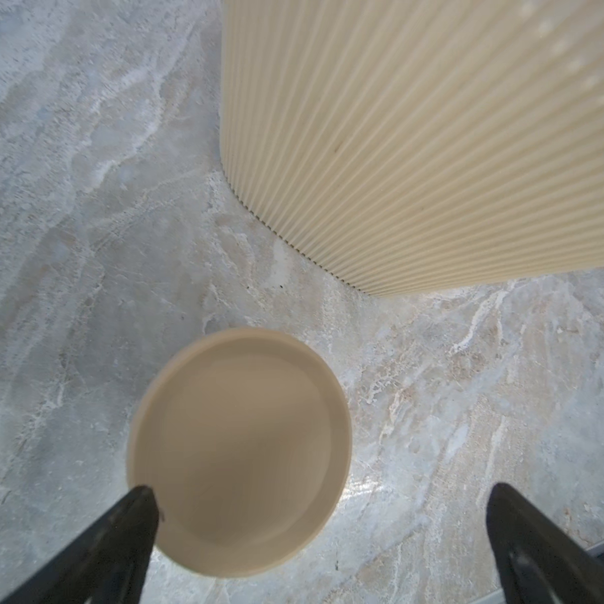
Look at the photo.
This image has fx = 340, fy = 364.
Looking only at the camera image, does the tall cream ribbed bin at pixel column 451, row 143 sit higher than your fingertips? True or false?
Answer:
true
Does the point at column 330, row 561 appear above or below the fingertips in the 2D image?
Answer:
below
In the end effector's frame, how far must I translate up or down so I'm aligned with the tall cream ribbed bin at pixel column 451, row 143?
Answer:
0.083 meters up
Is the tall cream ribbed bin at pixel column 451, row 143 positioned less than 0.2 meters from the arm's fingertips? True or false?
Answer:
true
